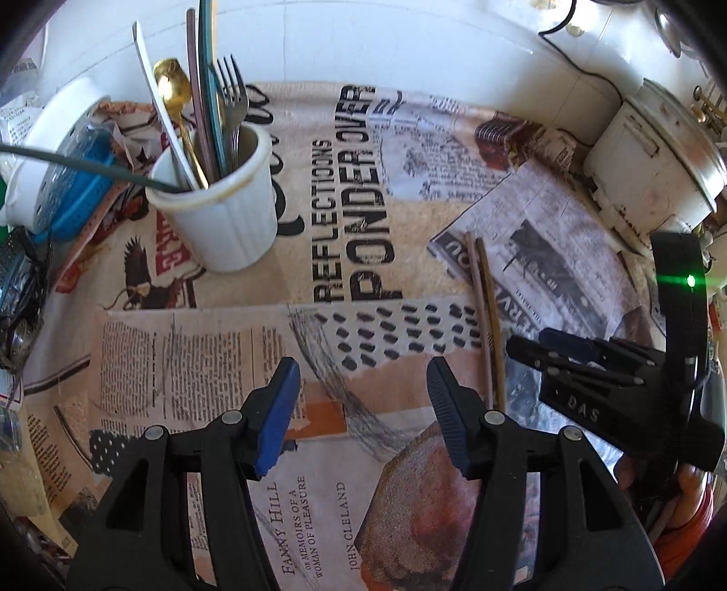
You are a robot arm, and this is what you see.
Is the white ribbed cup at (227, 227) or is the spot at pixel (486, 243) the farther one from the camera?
spot at pixel (486, 243)
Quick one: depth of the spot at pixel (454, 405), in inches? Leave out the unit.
3.4
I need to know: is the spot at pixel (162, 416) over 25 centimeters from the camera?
No.
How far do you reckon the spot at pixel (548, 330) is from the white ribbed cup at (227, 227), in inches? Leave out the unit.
9.8
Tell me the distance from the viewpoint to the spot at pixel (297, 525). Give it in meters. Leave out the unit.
0.139
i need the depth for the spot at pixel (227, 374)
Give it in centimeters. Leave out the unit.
17.8
